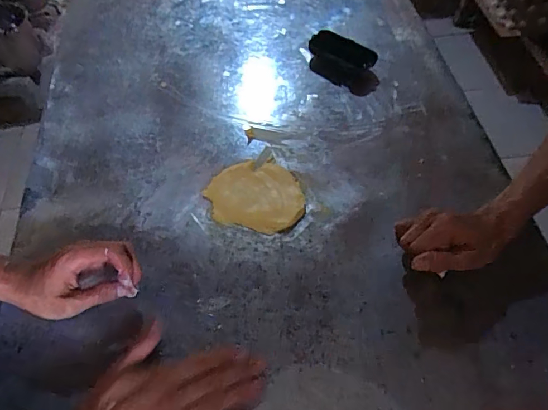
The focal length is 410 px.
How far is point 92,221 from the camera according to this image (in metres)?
0.517

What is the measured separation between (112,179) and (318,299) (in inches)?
12.49

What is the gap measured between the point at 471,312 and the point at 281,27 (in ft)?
1.788

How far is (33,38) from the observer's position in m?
1.907

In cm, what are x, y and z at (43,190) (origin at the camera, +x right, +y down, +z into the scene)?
(-31.2, -1.9, 54.3)

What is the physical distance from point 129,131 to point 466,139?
0.480m

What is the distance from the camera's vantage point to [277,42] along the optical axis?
2.297 feet

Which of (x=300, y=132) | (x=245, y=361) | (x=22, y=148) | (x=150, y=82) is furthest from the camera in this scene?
(x=22, y=148)

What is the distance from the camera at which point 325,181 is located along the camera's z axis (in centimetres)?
54.3

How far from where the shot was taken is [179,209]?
0.517m

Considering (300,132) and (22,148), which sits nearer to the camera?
(300,132)

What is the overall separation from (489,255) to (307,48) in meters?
0.424

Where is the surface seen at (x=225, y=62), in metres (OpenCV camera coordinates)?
(-0.080, -0.236, 0.676)

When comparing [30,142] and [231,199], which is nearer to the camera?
[231,199]

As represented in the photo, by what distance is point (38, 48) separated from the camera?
1.925m

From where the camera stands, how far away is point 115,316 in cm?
44.4

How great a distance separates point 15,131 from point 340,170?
191.6cm

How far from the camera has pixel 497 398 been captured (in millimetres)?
410

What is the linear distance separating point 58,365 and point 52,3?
2.602 m

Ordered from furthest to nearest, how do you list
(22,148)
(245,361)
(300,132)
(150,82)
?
(22,148) → (150,82) → (300,132) → (245,361)

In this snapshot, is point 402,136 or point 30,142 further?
point 30,142

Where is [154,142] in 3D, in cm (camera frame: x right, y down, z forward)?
(-17.3, -9.1, 59.0)

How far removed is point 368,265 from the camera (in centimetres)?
47.7
